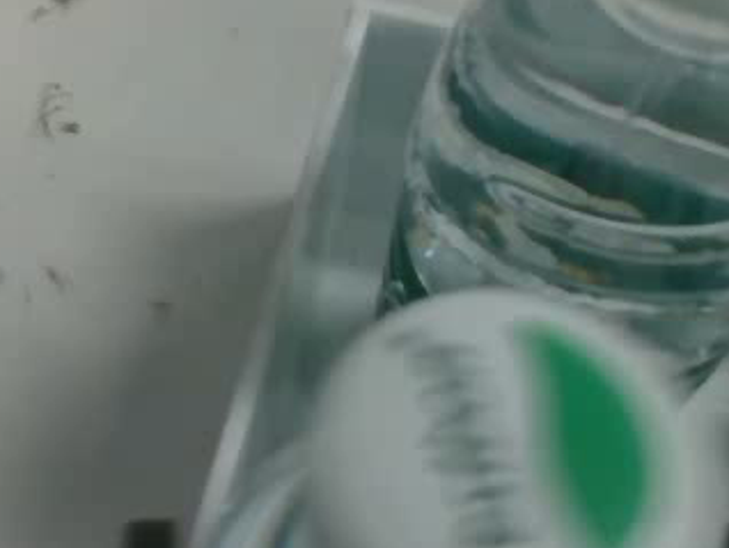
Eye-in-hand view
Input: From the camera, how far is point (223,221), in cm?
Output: Depth: 32.8 centimeters.
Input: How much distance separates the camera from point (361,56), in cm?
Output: Depth: 26.4 centimeters.
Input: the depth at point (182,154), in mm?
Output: 335 millimeters from the camera.
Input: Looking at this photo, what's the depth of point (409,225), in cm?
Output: The depth is 21.4 centimeters.
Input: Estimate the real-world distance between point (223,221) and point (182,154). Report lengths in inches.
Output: Somewhere around 0.8 inches.
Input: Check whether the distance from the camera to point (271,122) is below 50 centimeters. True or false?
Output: True
